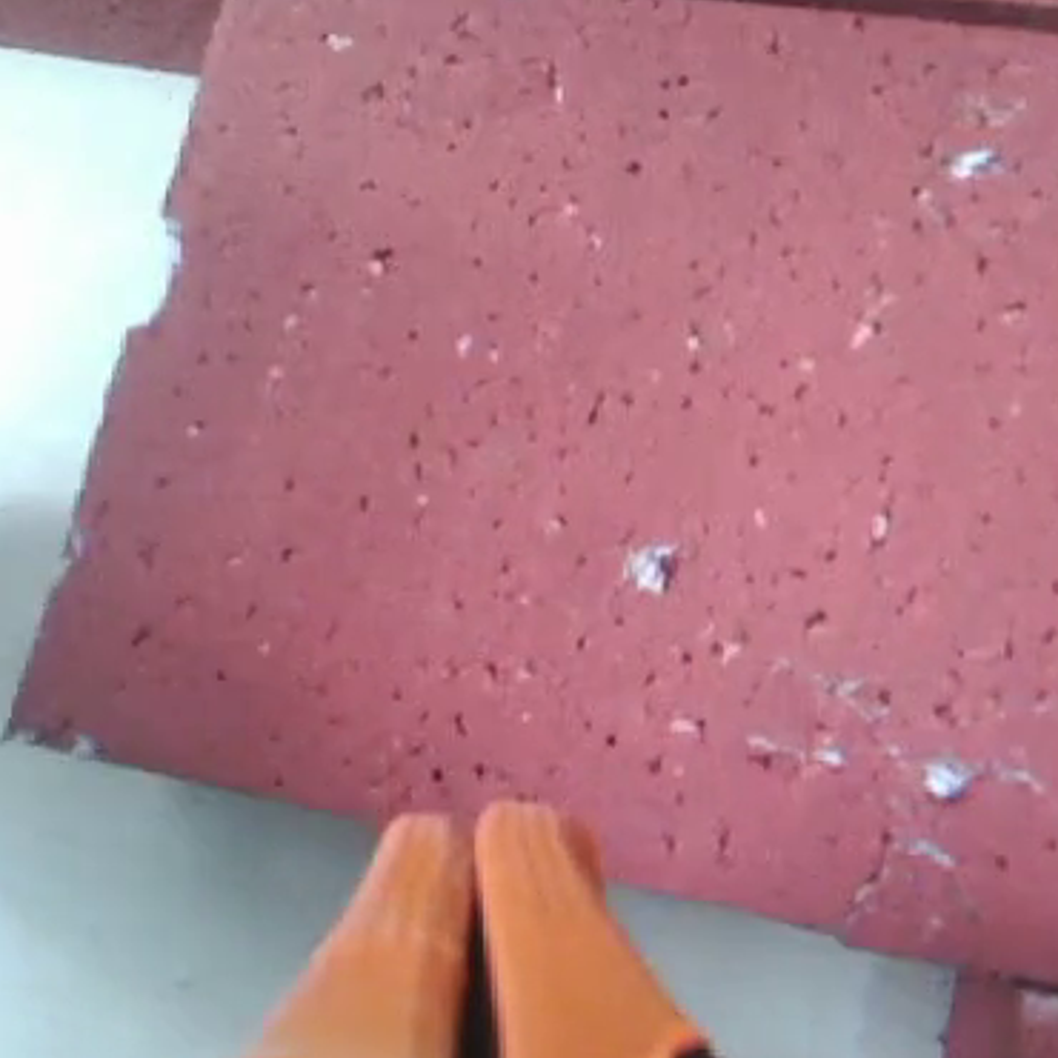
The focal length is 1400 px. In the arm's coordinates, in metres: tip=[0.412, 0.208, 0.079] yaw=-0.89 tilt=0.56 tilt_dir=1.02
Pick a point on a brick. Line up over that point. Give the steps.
Brick: at (985, 344)
Spot straight below the gripper: (559, 876)
Offset right in the picture ≈ 0.053 m
Offset up in the picture ≈ 0.067 m
Picture right, in the arm's axes = (cos(yaw), sin(yaw)) = (cos(-0.89), sin(-0.89)) = (0.629, -0.777)
Picture up, in the arm's axes = (-sin(yaw), cos(yaw)) = (0.777, 0.629)
Move = offset right · picture right + offset up · picture up = 0.053 · (0.629, -0.777) + 0.067 · (0.777, 0.629) = (0.085, 0.001) m
Target = tip + move = (0.412, 0.208) + (0.085, 0.001) = (0.497, 0.209) m
Length of the move = √(0.085² + 0.001²) = 0.085 m
Lined up already (within 0.02 m)? 0.085 ≥ 0.02, so no
